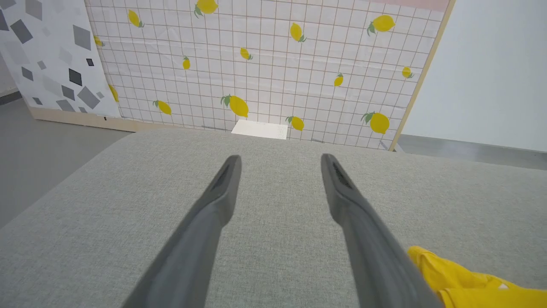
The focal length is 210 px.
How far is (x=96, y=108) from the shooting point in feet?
3.285

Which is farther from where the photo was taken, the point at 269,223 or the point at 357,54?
the point at 357,54

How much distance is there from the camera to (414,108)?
3.222 ft

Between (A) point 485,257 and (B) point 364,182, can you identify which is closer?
(A) point 485,257

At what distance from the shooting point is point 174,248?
0.062 m

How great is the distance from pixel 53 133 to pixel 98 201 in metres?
1.205

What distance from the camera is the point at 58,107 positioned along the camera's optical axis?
103.3 cm

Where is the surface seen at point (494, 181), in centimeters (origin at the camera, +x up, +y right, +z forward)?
(-5.8, 36.3, 32.4)

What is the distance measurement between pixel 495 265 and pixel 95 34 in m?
1.236

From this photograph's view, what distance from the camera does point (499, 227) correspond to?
239mm

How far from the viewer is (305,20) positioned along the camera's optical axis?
69.7cm

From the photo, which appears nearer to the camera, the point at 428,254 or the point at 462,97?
the point at 428,254

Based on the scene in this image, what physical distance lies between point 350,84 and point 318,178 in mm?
616

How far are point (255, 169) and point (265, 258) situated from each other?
13.6 cm

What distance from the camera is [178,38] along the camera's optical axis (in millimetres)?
770

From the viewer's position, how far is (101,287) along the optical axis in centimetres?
16.6

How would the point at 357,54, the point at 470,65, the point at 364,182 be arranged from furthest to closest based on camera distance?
the point at 470,65
the point at 357,54
the point at 364,182

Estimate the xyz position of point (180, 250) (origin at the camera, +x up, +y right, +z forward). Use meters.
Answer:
(-0.031, -0.028, 0.062)

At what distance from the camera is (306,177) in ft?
0.979

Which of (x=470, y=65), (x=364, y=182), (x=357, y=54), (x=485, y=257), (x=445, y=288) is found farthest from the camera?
(x=470, y=65)

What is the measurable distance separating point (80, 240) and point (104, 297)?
74mm

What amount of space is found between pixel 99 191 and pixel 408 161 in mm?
471

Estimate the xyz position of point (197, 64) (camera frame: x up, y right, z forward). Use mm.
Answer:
(324, -296, 819)
